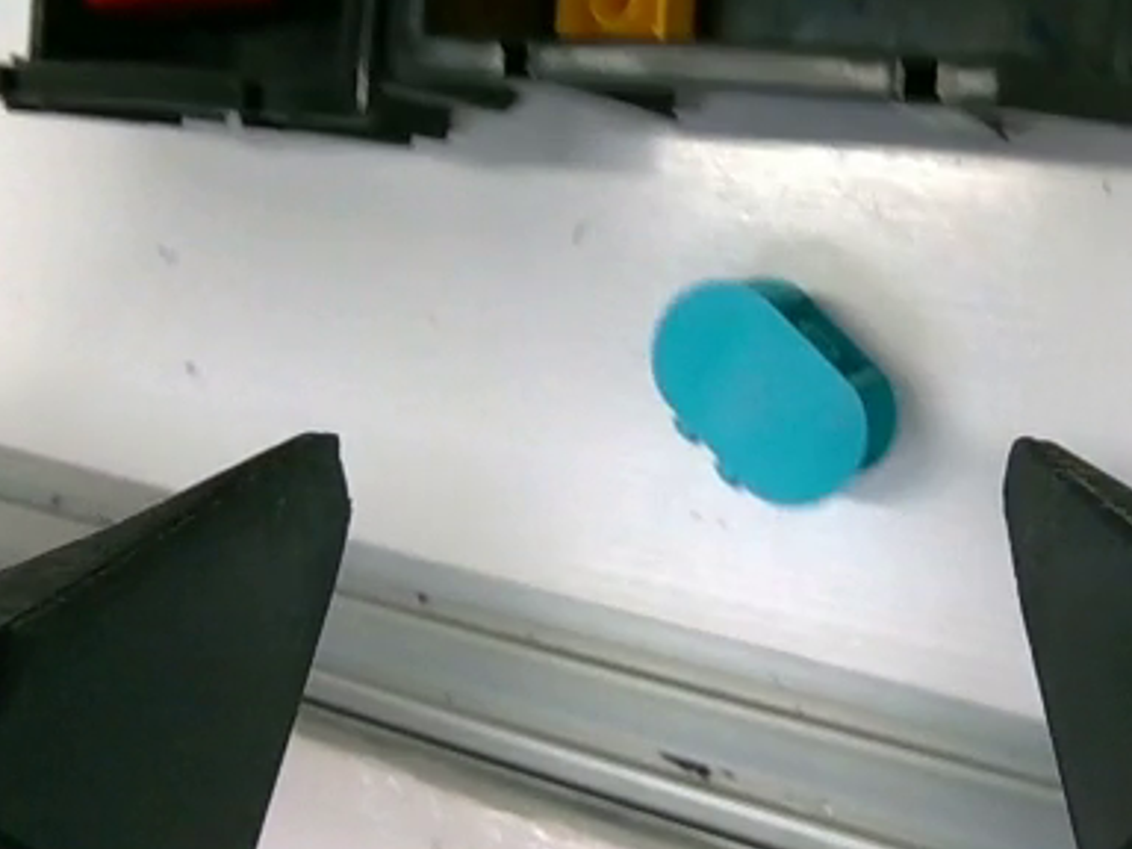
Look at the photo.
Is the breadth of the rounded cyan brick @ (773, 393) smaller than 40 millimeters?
no
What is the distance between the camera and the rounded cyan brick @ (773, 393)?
283 millimeters
